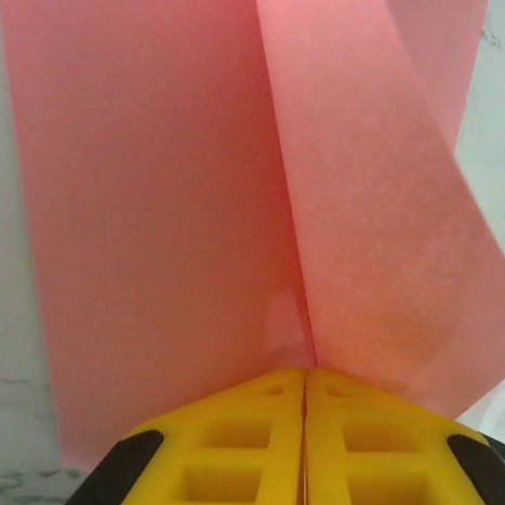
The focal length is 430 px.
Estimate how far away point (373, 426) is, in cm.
7.0
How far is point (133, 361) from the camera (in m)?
0.07
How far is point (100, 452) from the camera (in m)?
0.07
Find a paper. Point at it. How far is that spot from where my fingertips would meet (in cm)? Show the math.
Where the fingertips would meet: pixel (305, 389), depth: about 9.5 cm
Paper: pixel (171, 251), depth: about 6.7 cm
Ahead = object depth - fingertip depth = 6.7 - 9.5 = -2.8 cm
Right of the fingertips: about -2.2 cm
Down from the fingertips: about -3.1 cm
Straight-line distance = sqrt(ahead^2 + right^2 + down^2) = sqrt((-2.8)^2 + (-2.2)^2 + (-3.1)^2) = 4.7 cm
